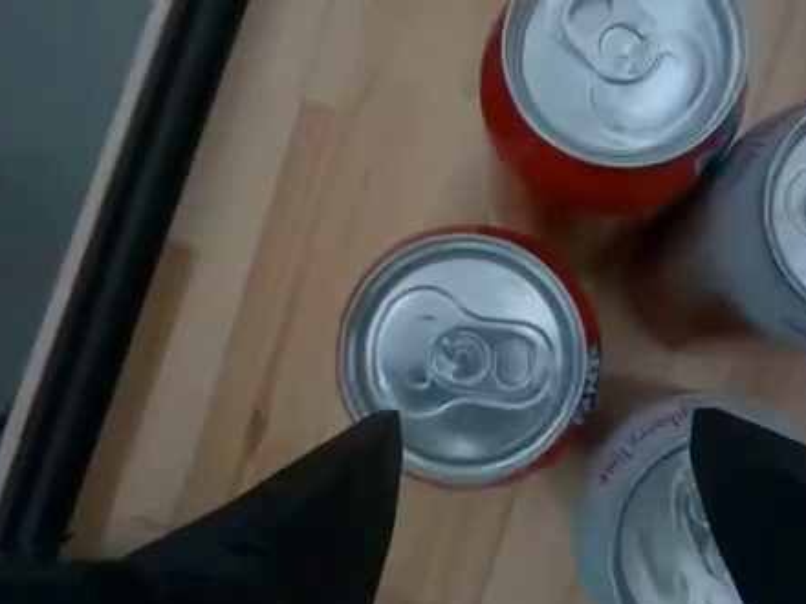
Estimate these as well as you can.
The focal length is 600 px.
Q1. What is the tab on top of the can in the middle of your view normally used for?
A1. It is pulled up to open the can so the drink can be poured or sipped.

Q2. In the eye-in-hand camera, how far vertically is the red can at (x=471, y=354) from the gripper's approach line in metres? Use a full sentence.
A2. In tool coordinates, the vertical delta from the gripper's pointing axis to the red can at (x=471, y=354) is 0.008m up.

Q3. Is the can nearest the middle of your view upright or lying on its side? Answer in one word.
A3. Upright

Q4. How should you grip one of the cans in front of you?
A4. Close your fingers gently around its sides, firmly enough to hold it but not so hard that the thin metal dents.

Q5. Give me the depth of the red can at (x=471, y=354). Report lengths in metres. Use a full sentence.
A5. Seen from the camera, the red can at (x=471, y=354) lies at a depth of 0.128m.

